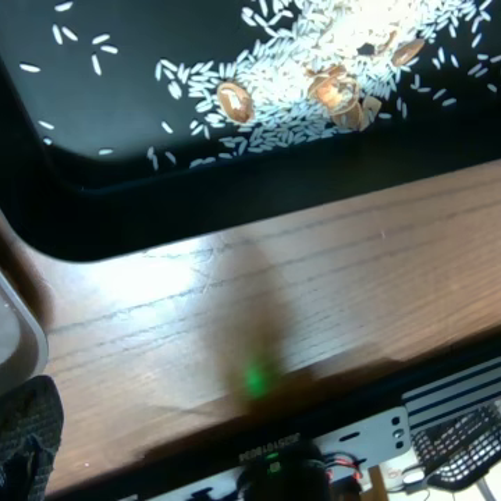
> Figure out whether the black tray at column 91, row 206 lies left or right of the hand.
left
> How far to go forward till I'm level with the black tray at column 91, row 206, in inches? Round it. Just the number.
5
